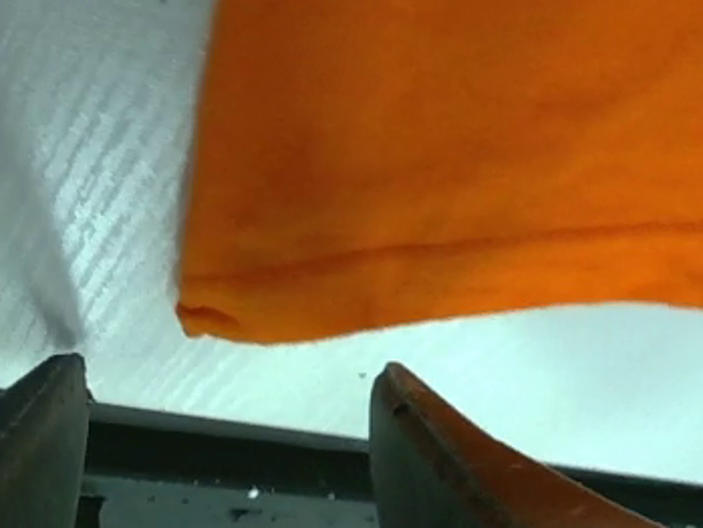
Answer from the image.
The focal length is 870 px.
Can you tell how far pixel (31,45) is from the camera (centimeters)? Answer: 9.6cm from the camera.
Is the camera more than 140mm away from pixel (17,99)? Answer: No
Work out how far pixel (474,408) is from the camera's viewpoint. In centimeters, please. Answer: Roughly 20.1cm.
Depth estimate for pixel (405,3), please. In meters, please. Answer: 0.104m.
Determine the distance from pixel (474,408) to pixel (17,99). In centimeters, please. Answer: I get 13.1cm.
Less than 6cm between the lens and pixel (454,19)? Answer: No
